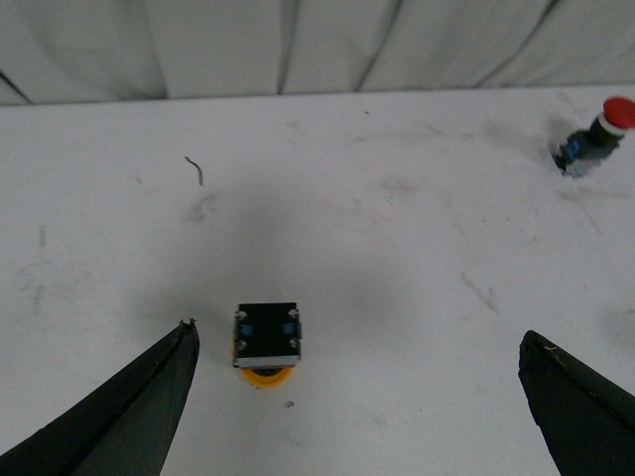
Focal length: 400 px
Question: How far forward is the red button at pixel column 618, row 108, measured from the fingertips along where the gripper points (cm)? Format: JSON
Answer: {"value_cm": 28.0}

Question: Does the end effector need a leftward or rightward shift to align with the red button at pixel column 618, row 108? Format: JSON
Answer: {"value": "right"}

